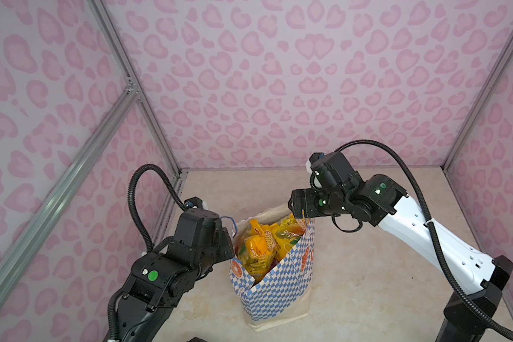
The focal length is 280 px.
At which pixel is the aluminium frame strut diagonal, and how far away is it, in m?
(92, 140), 0.750 m
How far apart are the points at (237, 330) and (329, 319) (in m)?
0.27
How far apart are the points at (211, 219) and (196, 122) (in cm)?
71.0
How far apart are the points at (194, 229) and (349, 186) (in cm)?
28.1
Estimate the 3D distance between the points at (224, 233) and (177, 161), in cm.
76.2
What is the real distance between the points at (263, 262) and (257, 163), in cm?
61.9
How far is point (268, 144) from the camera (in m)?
1.17
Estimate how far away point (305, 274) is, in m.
0.80
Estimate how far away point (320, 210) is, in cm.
62.9
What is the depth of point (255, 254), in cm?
68.3
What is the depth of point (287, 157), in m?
1.22
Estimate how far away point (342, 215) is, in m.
1.08
